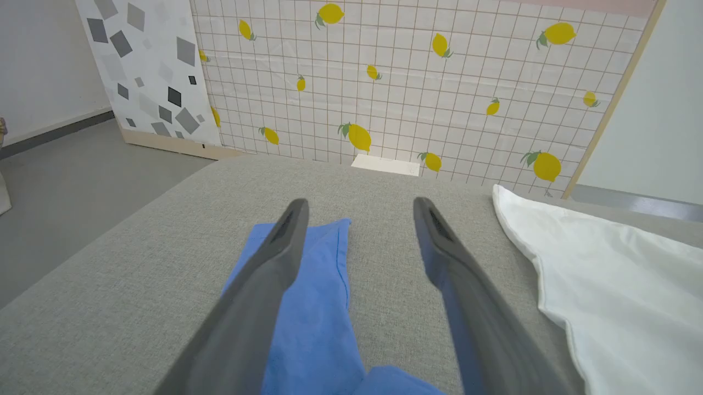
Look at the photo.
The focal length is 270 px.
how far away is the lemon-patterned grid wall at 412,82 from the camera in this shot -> 0.792 metres
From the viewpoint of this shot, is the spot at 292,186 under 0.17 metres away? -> Nope
